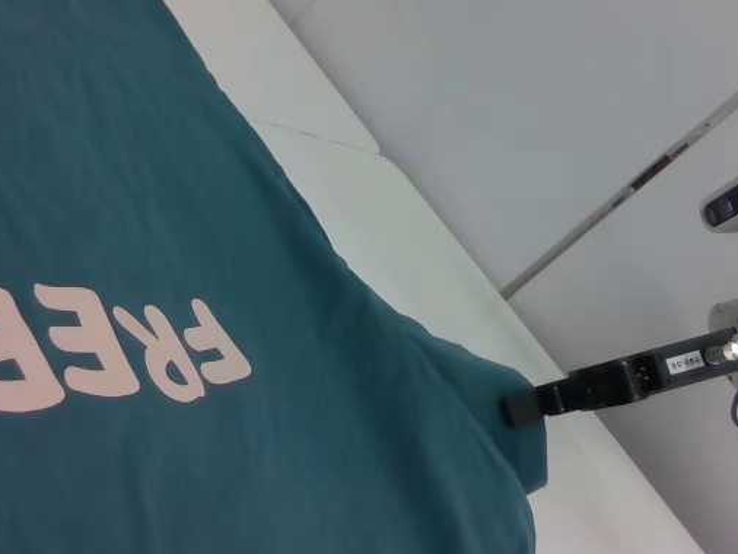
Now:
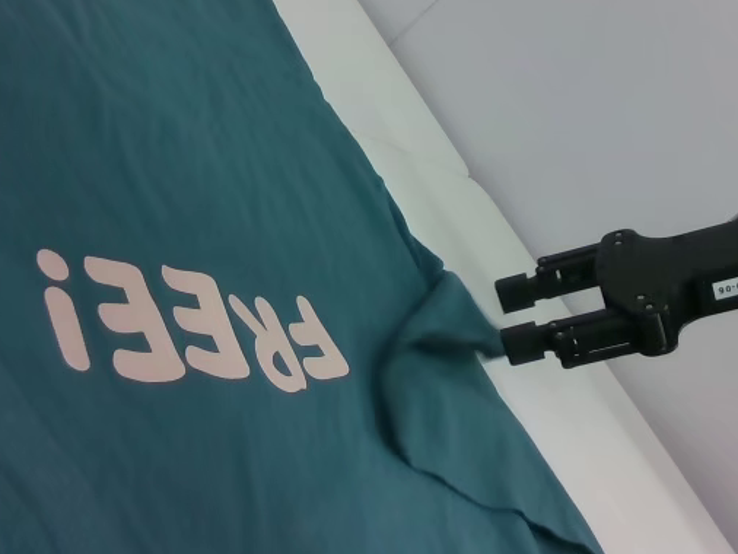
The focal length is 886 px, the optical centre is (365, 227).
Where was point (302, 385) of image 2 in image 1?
[200, 392]
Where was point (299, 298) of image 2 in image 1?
[195, 301]
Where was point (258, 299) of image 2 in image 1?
[148, 308]
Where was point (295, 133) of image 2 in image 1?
[186, 128]
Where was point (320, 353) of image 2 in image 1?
[219, 356]
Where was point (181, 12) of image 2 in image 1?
[53, 11]
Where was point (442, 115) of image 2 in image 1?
[349, 94]
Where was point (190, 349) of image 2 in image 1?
[70, 370]
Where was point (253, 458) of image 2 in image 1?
[144, 476]
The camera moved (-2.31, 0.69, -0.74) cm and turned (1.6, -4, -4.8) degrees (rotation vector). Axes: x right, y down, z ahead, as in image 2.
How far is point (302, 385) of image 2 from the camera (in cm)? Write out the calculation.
In image 1: (200, 392)
Lens distortion: small
With the camera's turn undone = (200, 392) rotated by (-1.6, 4, 4.8) degrees = (248, 404)
Shift in x = 248 − 302 = -54 px
Pixels from centre = 248 − 365 = -117 px
Depth = (focal length × move right − pixels from centre × move ahead) ÷ shift = (886 × (-2.31) − (-117) × (-0.74)) ÷ (-54) = (-2046.66 − 86.58) ÷ (-54) = -2133.24 ÷ (-54) = 39.5 cm
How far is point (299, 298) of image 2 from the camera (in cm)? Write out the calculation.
In image 1: (195, 301)
Lens distortion: small
With the camera's turn undone = (195, 301) rotated by (-1.6, 4, 4.8) degrees = (251, 313)
Shift in x = 251 − 299 = -48 px
Pixels from centre = 251 − 365 = -114 px
Depth = (focal length × move right − pixels from centre × move ahead) ÷ shift = (886 × (-2.31) − (-114) × (-0.74)) ÷ (-48) = (-2046.66 − 84.36) ÷ (-48) = -2131.02 ÷ (-48) = 44.4 cm
